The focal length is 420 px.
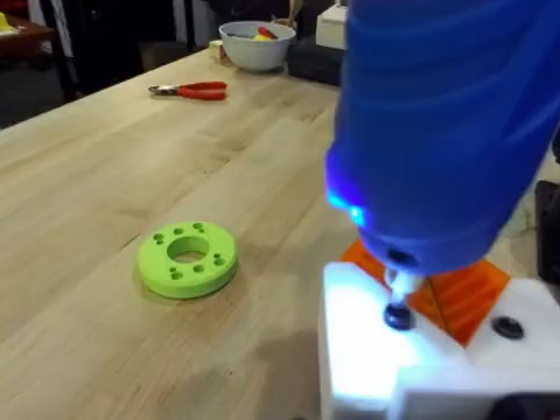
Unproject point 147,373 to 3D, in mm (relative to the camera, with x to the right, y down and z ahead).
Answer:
(-95, 118, 312)

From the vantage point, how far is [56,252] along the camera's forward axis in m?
0.413

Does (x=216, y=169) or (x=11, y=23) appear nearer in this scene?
(x=216, y=169)

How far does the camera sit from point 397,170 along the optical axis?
4.02 inches

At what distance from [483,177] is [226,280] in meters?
0.309

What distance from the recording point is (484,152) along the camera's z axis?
9.3cm

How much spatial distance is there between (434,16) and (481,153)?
0.102 feet

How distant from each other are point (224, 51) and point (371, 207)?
86.8 cm

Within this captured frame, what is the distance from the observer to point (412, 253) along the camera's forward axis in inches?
4.86

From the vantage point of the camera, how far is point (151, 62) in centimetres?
223.2

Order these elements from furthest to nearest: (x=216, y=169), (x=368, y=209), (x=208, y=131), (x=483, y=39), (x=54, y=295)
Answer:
(x=208, y=131) → (x=216, y=169) → (x=54, y=295) → (x=368, y=209) → (x=483, y=39)

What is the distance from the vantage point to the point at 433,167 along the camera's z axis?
0.321 ft

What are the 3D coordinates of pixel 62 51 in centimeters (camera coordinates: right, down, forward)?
(-119.1, -86.8, 241.2)

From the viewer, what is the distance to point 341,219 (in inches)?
18.58

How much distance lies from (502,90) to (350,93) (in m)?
0.034

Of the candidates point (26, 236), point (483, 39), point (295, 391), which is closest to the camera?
point (483, 39)

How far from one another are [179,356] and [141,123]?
42.6 centimetres

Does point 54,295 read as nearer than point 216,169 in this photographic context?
Yes

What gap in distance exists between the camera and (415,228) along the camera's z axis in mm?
113

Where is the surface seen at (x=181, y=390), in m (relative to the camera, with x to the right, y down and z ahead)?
(-0.069, 0.127, 0.302)

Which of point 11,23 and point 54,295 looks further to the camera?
point 11,23

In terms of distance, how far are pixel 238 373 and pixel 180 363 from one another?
0.045 m

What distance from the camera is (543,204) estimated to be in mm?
493
